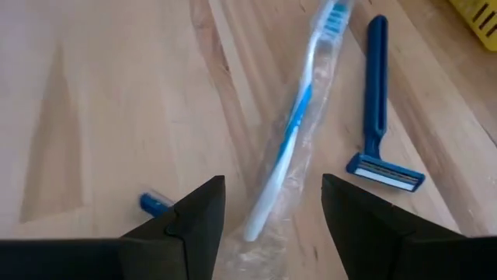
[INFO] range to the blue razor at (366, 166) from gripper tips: 1.9 inches
